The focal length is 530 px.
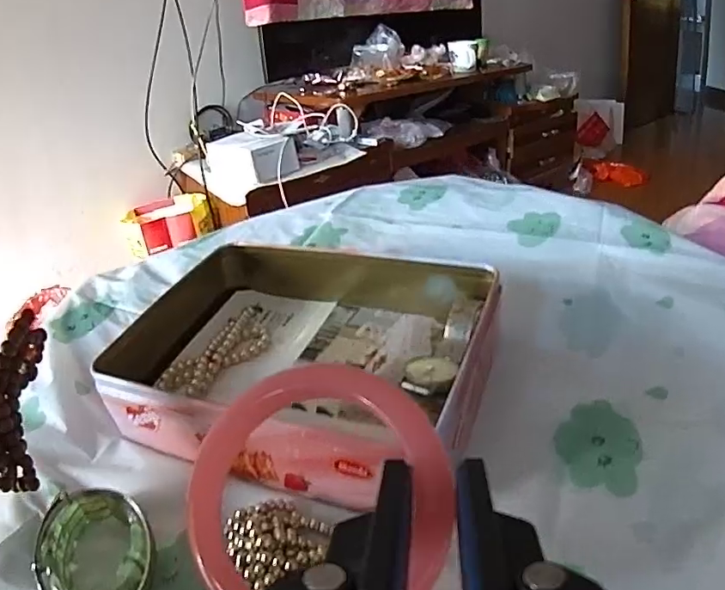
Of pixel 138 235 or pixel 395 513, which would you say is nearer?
pixel 395 513

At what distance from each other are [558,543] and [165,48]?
61.79 inches

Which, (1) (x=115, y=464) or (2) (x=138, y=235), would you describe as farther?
(2) (x=138, y=235)

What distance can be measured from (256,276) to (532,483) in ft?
0.80

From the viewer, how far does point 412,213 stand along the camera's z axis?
46.8 centimetres

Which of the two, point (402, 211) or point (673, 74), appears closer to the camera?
point (402, 211)

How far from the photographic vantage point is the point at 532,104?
1.72 m

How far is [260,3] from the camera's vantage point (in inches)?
50.48

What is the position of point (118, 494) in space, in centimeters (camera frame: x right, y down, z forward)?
(-12.0, 9.2, 22.1)

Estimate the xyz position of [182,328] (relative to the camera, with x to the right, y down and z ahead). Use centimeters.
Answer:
(-12.1, 2.0, 33.9)

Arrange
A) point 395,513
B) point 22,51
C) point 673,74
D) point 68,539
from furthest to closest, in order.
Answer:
point 673,74 > point 22,51 > point 68,539 > point 395,513

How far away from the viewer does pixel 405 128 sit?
4.754ft

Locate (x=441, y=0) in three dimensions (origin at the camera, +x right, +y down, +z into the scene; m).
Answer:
(0.250, -1.053, 1.650)

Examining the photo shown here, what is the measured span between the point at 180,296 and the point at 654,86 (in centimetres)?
362.3

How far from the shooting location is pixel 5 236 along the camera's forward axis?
1267 mm

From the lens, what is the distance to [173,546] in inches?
8.41

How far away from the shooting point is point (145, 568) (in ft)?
0.65

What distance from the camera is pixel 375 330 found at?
337mm

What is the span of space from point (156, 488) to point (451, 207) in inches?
13.52

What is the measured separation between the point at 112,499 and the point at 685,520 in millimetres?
266

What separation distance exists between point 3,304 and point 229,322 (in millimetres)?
1386

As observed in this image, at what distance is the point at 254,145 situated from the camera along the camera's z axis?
1183 millimetres

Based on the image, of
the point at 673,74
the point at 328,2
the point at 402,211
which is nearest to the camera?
the point at 402,211
